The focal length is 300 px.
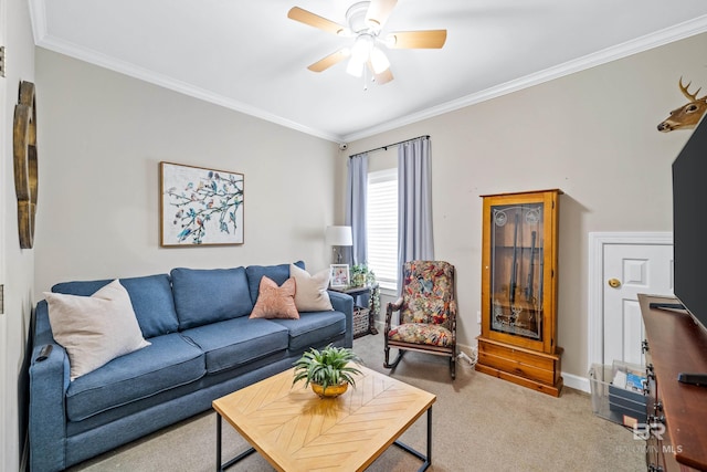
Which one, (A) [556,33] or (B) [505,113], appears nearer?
(A) [556,33]

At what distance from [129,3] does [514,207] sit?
3.20 meters

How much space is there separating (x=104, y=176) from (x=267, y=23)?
1808 mm

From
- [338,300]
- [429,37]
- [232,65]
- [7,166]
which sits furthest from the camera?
[338,300]

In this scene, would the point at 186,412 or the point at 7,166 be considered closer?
the point at 7,166

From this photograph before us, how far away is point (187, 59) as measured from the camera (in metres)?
2.48

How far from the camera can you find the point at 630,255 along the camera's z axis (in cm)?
230

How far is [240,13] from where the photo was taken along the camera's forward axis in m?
1.96

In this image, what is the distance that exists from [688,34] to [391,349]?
11.6 feet

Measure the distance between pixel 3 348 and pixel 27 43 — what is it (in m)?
1.83

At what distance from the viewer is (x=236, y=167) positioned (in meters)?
3.32

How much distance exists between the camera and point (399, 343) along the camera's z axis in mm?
2814

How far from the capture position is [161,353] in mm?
2029

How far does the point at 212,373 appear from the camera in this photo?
7.07 ft

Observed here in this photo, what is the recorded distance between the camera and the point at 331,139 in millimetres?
4344

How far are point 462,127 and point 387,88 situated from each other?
916 millimetres

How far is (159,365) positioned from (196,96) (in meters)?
2.47

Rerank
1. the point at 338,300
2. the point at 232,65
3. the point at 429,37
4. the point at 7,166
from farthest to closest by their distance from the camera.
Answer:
the point at 338,300 > the point at 232,65 > the point at 429,37 > the point at 7,166

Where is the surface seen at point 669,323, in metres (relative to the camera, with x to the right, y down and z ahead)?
(1.48, 0.41, 1.41)

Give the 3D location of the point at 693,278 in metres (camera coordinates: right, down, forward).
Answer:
(1.29, 0.16, 1.14)

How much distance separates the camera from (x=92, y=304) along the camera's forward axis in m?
1.92

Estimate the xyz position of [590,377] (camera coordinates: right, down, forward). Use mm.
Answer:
(1800, 1074, 2287)

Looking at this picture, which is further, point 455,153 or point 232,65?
point 455,153
